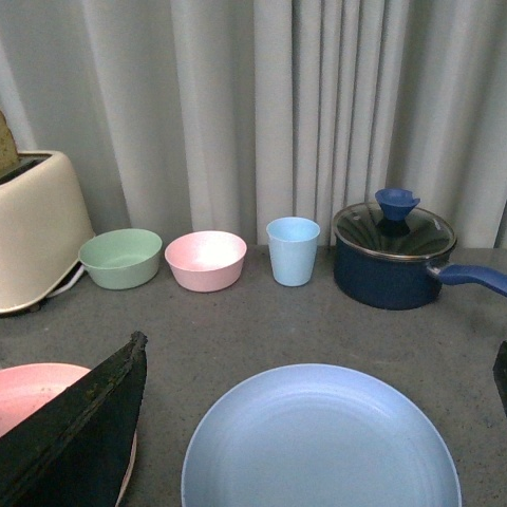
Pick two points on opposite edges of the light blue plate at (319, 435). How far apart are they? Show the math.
True size: about 21.4 cm
Opposite edges: (193, 435), (439, 435)
Size in pixels = 439 - 193 = 246 px
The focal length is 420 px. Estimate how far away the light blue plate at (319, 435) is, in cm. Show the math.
Distance = focal length * true size / size in pixels = 420 * 21.4 / 246 = 36.5 cm
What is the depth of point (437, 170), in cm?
64.1
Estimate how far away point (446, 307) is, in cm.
57.0
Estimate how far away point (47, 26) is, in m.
0.568
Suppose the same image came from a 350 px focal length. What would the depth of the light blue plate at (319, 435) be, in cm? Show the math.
Distance = focal length * true size / size in pixels = 350 * 21.4 / 246 = 30.4 cm
